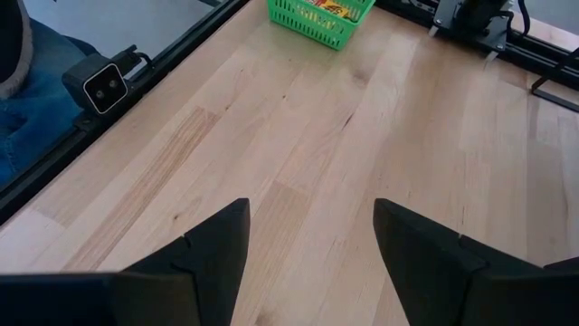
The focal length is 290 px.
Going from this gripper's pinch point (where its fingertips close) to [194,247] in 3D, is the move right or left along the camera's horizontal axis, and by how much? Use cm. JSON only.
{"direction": "left", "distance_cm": 3.2}

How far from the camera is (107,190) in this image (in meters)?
0.284

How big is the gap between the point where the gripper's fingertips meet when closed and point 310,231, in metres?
0.193

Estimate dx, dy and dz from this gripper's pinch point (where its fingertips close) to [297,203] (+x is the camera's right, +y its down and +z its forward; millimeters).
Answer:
(-1, 26, 199)

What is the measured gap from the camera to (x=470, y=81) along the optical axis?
461mm

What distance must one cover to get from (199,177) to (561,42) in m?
0.709

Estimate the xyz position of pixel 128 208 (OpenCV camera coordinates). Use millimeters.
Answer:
(-153, 46, 278)

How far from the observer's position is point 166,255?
0.208ft

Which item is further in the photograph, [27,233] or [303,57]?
[303,57]

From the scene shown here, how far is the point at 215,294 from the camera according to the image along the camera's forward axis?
0.229 ft

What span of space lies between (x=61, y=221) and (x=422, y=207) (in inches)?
14.32

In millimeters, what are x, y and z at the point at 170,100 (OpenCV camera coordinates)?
(-142, -73, 352)

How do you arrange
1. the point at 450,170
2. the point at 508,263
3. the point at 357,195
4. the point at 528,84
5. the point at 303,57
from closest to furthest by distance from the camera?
the point at 508,263 < the point at 357,195 < the point at 450,170 < the point at 303,57 < the point at 528,84

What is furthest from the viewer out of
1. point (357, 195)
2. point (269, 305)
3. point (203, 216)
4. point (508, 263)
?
point (357, 195)

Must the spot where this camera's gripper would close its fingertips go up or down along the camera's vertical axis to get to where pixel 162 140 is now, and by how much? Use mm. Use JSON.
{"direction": "up", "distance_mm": 41}

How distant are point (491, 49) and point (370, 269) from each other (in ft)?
1.430

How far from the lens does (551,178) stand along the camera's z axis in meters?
0.382

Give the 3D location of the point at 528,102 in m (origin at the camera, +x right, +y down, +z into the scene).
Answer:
(0.378, -0.091, 0.457)

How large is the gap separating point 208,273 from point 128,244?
9.43 inches

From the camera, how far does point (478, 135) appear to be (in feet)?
1.321

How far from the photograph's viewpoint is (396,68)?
44.9 cm

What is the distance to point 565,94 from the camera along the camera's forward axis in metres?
0.479

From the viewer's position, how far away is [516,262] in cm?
6.2

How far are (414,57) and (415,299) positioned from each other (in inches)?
18.59

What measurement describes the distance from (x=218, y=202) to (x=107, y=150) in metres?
0.131

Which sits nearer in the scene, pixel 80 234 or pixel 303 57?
pixel 80 234

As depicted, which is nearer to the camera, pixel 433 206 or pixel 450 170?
pixel 433 206
